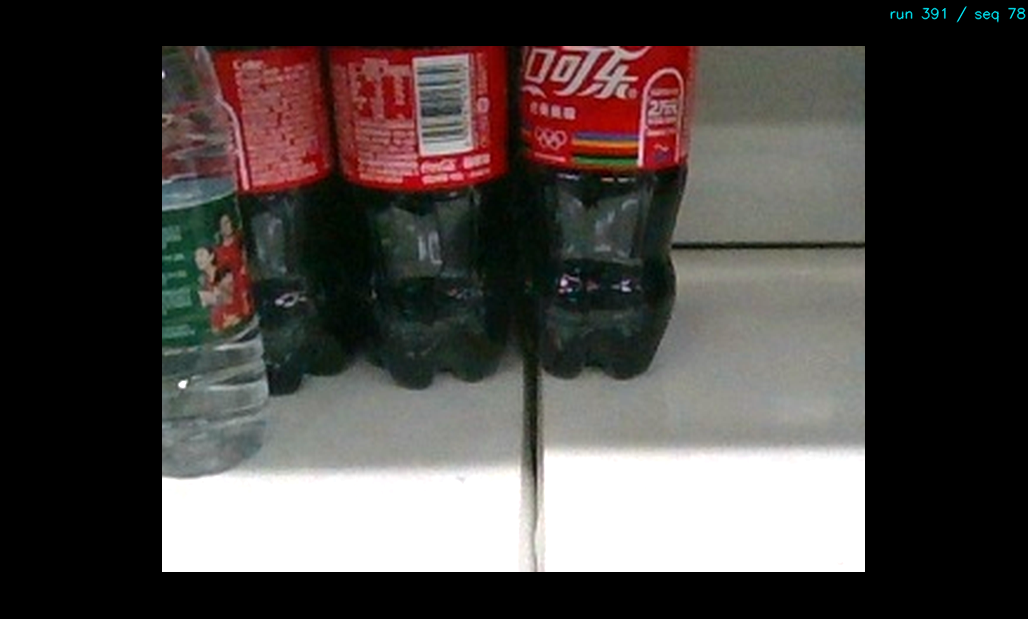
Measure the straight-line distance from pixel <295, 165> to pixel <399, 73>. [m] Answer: 0.064
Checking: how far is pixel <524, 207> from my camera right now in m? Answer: 0.456
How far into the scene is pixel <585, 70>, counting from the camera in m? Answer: 0.407
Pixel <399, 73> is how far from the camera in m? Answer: 0.407
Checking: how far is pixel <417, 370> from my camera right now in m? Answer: 0.469
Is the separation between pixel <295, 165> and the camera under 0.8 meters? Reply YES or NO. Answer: YES
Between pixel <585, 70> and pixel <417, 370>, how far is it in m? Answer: 0.162
